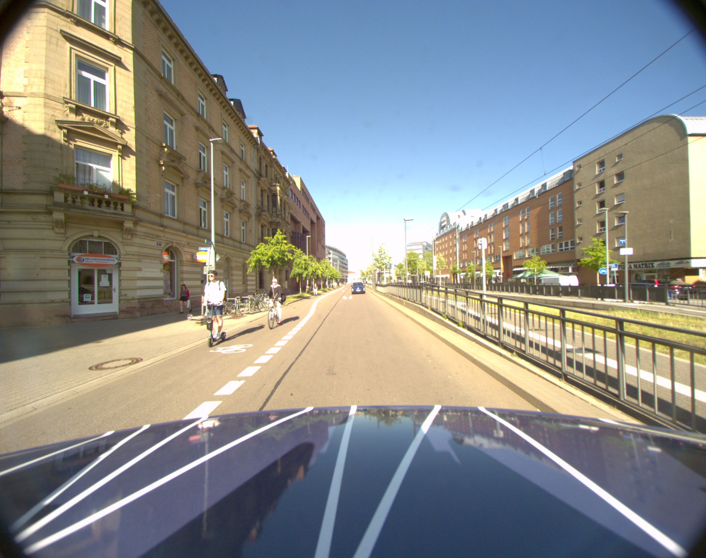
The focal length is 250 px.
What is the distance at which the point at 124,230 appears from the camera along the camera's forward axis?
10794 mm

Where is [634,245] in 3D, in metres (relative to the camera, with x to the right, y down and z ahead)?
(33.81, -4.43, 29.91)

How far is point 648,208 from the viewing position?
93.3 feet

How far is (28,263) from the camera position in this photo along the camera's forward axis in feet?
31.5

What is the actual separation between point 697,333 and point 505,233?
189ft

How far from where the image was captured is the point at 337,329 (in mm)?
8893

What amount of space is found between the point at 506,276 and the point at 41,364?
68.1 metres

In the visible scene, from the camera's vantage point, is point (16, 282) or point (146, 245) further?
point (146, 245)

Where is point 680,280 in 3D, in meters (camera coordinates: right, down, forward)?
(35.09, -0.13, 26.67)

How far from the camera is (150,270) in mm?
12460

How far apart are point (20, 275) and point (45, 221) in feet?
7.43

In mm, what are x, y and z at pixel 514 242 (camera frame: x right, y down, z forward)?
(34817, -8585, 53789)

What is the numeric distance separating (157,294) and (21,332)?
14.5 ft

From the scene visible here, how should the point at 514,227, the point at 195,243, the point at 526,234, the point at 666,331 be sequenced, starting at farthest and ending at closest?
the point at 514,227 > the point at 526,234 > the point at 195,243 > the point at 666,331

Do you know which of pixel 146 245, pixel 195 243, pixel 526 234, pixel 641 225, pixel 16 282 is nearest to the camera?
pixel 16 282

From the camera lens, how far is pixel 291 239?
3863cm

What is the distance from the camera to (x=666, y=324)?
8.68m

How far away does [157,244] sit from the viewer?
1292 cm

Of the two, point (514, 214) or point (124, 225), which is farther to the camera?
point (514, 214)

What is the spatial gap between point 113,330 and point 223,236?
37.4 feet

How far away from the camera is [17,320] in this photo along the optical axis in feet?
31.0

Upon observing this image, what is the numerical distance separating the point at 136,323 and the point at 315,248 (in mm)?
52981

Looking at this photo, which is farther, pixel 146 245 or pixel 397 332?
pixel 146 245
